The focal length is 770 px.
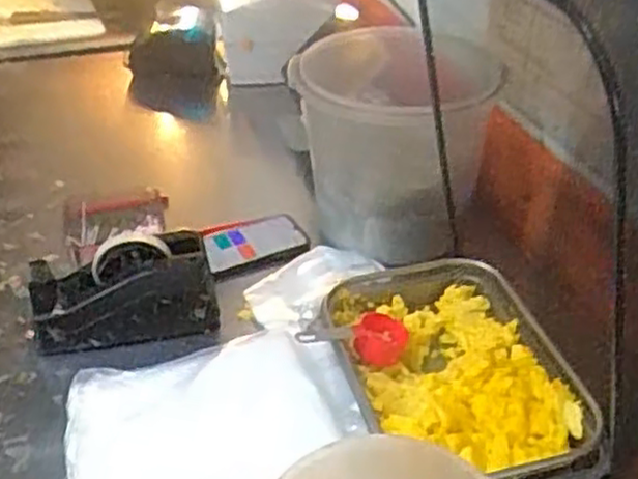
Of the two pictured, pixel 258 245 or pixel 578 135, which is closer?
pixel 578 135

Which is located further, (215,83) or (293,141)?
(215,83)

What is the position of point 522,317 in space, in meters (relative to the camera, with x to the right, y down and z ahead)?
(0.214, 0.082, 0.805)

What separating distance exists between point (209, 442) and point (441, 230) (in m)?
0.366

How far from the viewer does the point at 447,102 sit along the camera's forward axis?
81.9 centimetres

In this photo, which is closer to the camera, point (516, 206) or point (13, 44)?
point (516, 206)

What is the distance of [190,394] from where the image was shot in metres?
0.741

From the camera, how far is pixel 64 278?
857mm

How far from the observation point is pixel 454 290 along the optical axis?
851mm

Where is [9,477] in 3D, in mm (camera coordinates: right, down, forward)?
(-289, 222, 737)

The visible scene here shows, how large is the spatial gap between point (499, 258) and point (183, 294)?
1.218ft

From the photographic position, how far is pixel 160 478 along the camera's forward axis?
69.4cm

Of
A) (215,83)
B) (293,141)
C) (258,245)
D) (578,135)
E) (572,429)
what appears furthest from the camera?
(215,83)

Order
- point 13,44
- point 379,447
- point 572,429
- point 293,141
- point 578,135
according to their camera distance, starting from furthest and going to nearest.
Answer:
point 13,44, point 293,141, point 578,135, point 572,429, point 379,447

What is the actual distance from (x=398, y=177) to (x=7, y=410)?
48.2cm

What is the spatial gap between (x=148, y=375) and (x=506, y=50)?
1.677 ft

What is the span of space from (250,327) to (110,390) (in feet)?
0.552

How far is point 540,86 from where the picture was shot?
0.838 meters

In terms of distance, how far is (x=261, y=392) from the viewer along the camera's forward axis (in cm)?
74.9

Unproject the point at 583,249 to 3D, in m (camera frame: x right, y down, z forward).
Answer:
(0.310, 0.012, 0.896)

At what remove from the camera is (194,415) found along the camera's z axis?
731mm

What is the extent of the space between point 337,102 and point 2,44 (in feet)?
3.134

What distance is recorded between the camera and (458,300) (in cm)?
84.7
